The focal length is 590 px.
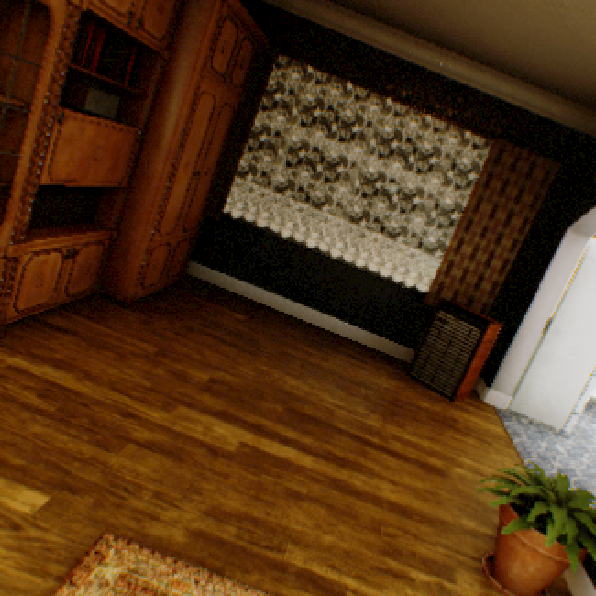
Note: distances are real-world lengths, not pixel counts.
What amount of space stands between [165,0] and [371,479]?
11.6ft

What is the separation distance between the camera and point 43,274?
159 inches

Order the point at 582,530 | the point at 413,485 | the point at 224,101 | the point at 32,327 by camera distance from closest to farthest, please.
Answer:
the point at 582,530
the point at 413,485
the point at 32,327
the point at 224,101

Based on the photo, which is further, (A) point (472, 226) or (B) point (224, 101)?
(A) point (472, 226)

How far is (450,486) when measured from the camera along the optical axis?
156 inches

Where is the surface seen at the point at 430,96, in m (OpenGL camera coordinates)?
(1.42, 2.10, -6.25)

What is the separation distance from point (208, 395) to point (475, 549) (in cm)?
197

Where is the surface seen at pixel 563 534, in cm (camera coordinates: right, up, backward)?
(134, -119, -278)

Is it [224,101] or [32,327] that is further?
[224,101]

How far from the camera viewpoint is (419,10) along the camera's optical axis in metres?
5.17

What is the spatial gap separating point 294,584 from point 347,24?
18.1 ft

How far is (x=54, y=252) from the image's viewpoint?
4049 millimetres

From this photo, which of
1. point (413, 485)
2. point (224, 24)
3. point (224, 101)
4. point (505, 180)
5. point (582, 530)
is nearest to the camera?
point (582, 530)

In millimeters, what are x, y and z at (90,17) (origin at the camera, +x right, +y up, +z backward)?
(-1272, 1732, -3886)

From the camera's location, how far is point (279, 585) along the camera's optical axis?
2448 mm

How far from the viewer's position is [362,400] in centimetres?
498

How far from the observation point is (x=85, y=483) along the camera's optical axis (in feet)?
8.80

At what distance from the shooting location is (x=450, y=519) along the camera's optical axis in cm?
351

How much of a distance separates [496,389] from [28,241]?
15.7 feet

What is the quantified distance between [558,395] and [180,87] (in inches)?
194

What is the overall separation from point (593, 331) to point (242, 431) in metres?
4.33

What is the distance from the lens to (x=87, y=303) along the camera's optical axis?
192 inches

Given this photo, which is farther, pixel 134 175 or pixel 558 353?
pixel 558 353
